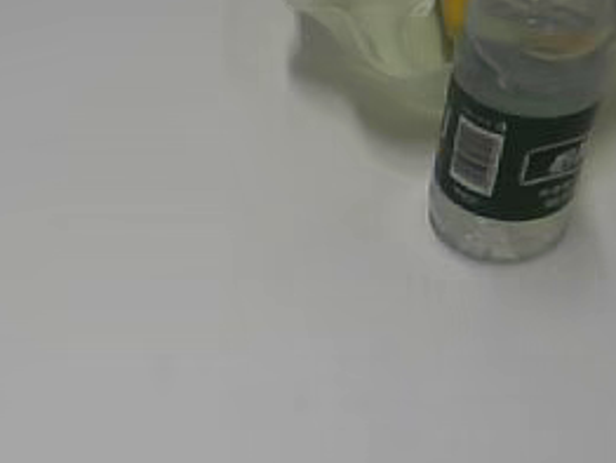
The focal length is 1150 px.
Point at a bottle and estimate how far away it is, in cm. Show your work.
Location: (534, 57)
Opposite edges: (467, 20), (612, 59)
Span in the image = √((612 - 467)² + (59 - 20)²) = 150 px
Actual span ≈ 5.4 cm
Distance from the camera = focal length · actual span / span in the image = 1150 · 5.4 / 150 = 41.4 cm
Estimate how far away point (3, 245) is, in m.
0.496
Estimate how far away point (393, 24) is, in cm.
60.0
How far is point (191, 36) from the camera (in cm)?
60.0
